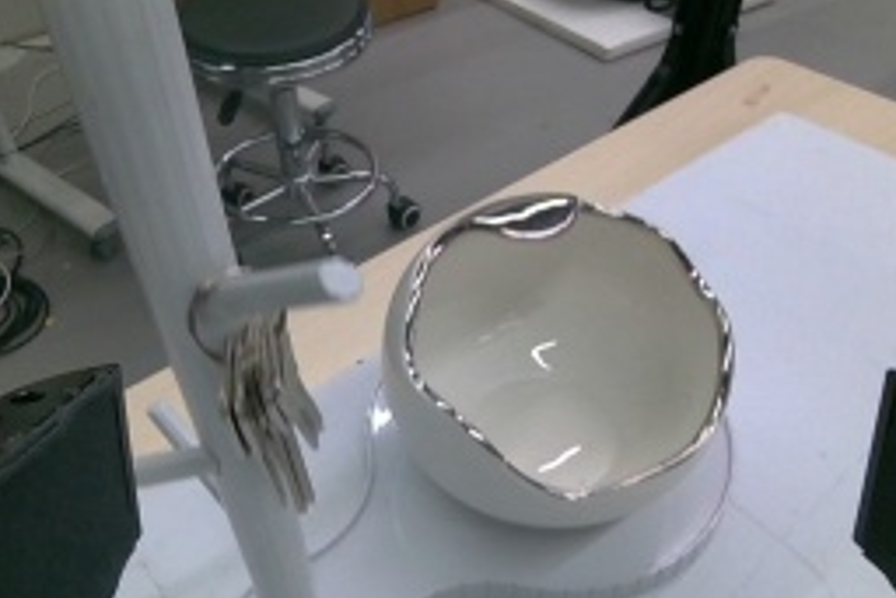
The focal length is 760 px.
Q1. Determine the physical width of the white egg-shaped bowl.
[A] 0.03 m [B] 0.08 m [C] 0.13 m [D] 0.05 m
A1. C

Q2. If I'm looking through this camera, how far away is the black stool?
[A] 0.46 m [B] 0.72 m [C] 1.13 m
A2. C

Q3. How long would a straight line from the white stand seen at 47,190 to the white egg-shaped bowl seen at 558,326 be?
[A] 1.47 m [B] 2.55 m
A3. A

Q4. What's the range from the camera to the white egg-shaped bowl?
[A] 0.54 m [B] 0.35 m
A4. B

